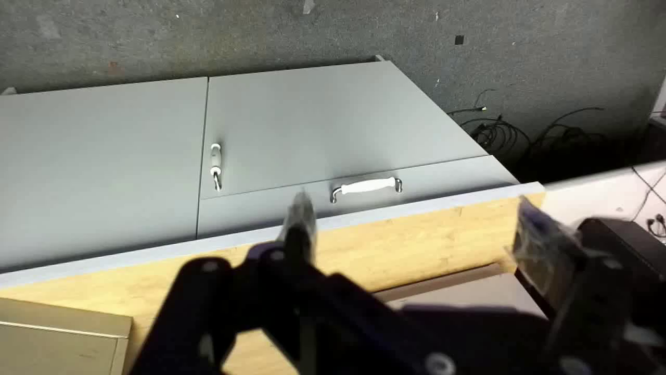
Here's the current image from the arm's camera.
camera depth of the surface at (433, 55) ... 149 cm
the surface at (371, 327) ↔ the surface at (235, 79) distance ... 118 cm
sensor-to-surface at (102, 137) distance ... 87 cm
